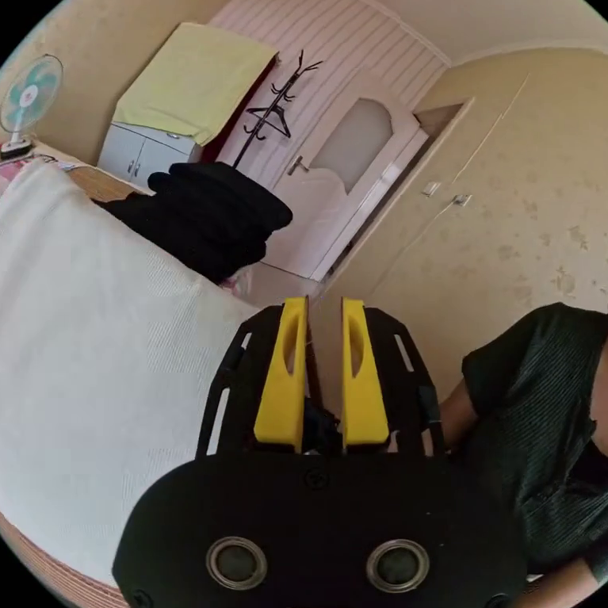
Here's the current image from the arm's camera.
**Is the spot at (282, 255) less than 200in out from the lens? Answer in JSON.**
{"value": true}

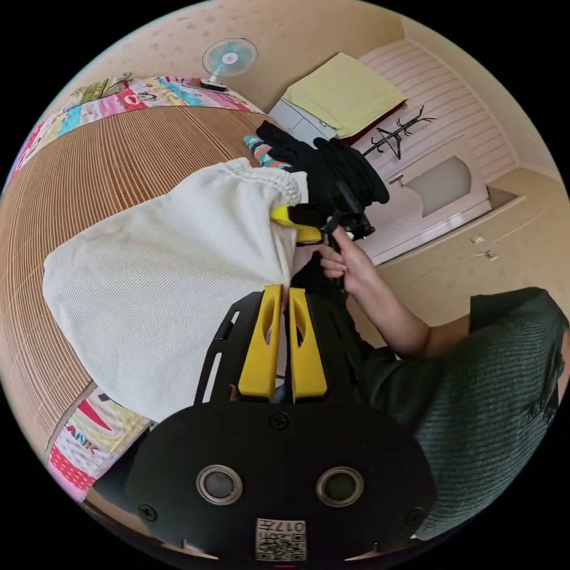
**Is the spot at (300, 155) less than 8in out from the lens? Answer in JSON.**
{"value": false}

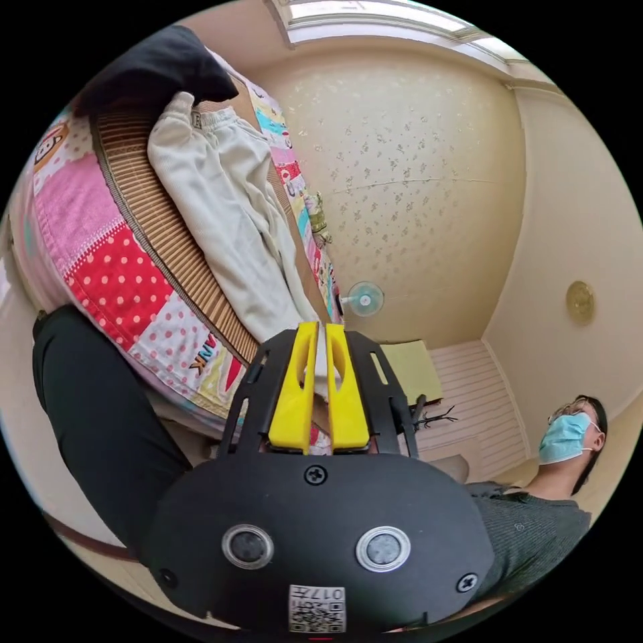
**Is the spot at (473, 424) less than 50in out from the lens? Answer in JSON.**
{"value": false}

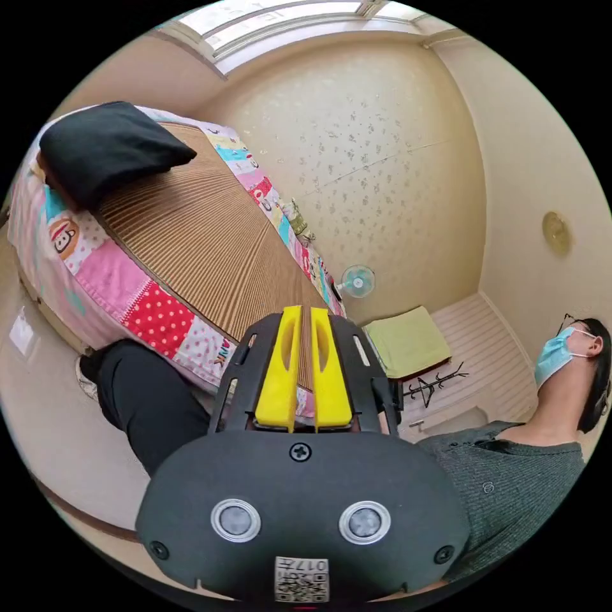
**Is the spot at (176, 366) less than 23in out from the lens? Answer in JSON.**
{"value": true}

